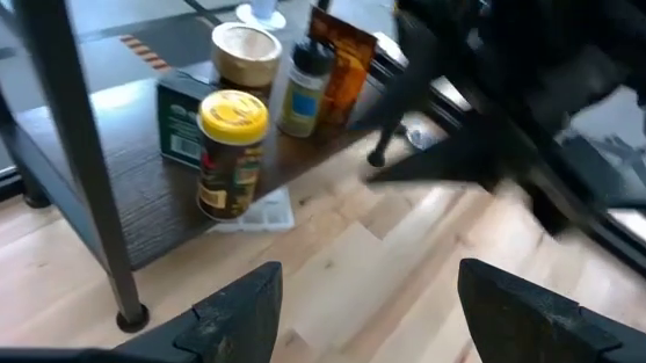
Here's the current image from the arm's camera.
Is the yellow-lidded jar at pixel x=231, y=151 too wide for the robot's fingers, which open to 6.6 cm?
nope

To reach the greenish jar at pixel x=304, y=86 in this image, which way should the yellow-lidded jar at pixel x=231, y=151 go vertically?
up

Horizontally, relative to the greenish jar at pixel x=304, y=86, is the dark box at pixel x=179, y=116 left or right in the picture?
left

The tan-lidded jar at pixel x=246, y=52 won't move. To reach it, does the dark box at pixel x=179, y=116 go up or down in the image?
up

